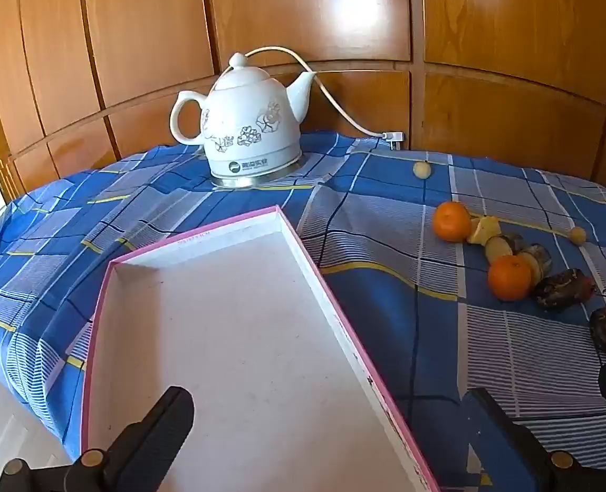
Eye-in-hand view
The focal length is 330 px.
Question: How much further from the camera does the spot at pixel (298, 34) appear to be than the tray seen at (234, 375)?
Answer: 30 centimeters

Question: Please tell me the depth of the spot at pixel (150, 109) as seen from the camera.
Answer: 68 centimeters

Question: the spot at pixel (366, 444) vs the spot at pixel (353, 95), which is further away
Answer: the spot at pixel (353, 95)

